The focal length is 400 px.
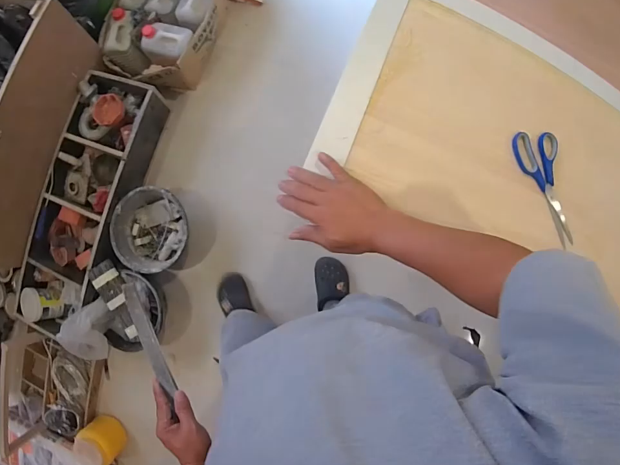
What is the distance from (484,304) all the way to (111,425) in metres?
1.41

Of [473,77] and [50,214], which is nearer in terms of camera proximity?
[473,77]

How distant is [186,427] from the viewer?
0.50 m

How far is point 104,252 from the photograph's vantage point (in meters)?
1.13

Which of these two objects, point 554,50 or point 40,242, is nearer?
point 554,50

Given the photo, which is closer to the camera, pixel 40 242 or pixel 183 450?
pixel 183 450

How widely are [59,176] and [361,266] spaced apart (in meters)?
1.06

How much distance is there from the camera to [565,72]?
57.6 centimetres

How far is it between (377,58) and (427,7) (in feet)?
0.49

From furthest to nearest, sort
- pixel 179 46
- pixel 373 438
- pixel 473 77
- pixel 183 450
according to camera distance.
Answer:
pixel 179 46, pixel 473 77, pixel 183 450, pixel 373 438

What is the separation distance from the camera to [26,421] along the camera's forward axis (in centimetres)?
114.8

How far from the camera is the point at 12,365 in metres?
1.27

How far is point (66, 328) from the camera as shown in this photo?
38.13 inches

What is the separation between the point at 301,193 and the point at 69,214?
97.6 centimetres

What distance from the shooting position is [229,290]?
1.28 metres

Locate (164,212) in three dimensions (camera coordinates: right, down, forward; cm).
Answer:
(-47.3, -6.0, 123.5)

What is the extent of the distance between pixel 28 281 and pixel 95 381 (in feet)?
1.44

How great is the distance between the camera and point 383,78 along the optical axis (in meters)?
0.56

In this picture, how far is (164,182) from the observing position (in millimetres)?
1370

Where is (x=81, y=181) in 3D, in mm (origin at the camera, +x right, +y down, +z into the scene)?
(-774, -161, 1183)

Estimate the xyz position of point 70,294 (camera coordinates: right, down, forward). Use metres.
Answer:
(-0.797, 0.217, 1.143)

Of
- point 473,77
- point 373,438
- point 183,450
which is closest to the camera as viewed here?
point 373,438

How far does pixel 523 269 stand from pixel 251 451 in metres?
0.28
